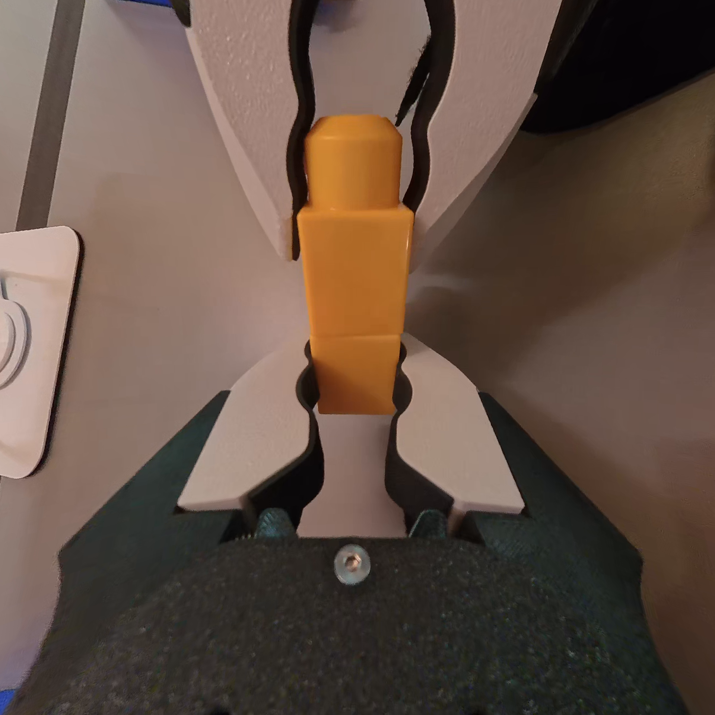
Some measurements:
Input: How much more remote from the camera is the surface at (95, 16) than the surface at (141, 493), in cm? Answer in a sentence.
Output: The surface at (95, 16) is farther by 24.9 centimetres.
Input: How much more remote from the camera is the surface at (204, 357) than the surface at (299, 495), in cm? Answer in a sentence.
Output: The surface at (204, 357) is farther by 15.0 centimetres.
Input: How much more remote from the camera is the surface at (83, 40) than the surface at (435, 468), in cm? Answer in a sentence.
Output: The surface at (83, 40) is farther by 24.3 centimetres.
Input: Could you estimate how far the surface at (134, 129) is from the camera, in cm? Tell me briefly.
Output: 27.3 centimetres or so.
Input: What is the distance between the surface at (299, 495) and the surface at (141, 493), measured point to point, in cm? Tell me briefly.
Output: About 3.3 centimetres.
Input: Not the pixel distance, the real one: how far is the surface at (204, 357) from the surface at (134, 129), in cm? Tell me briefly.
Output: ~23.2 centimetres
